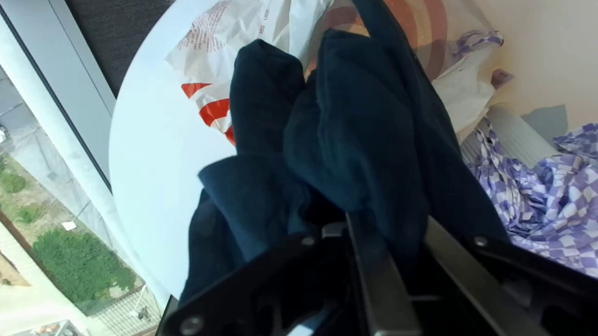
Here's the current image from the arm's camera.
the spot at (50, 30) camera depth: 50.4 in
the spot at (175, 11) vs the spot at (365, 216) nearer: The spot at (365, 216)
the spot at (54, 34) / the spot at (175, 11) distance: 41.1 in
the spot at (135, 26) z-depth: 48.4 in
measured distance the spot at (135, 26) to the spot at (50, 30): 12.8 in
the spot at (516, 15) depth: 20.0 in
